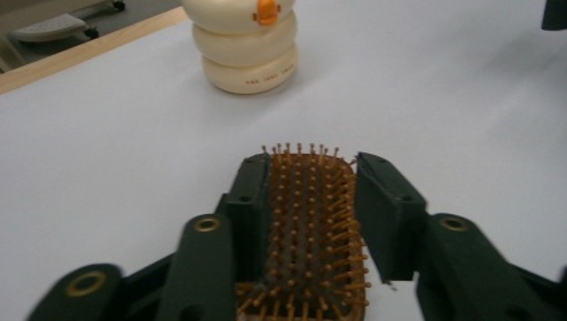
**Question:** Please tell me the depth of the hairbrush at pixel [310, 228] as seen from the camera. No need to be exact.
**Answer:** 17 centimeters

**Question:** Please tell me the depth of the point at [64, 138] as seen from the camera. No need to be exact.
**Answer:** 28 centimeters

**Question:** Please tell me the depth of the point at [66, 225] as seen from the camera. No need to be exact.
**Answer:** 22 centimeters

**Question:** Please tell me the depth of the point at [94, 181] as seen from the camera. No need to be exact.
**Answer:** 25 centimeters

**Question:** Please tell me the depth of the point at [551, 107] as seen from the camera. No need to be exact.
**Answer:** 27 centimeters

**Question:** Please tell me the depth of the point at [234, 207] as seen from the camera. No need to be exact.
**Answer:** 7 centimeters

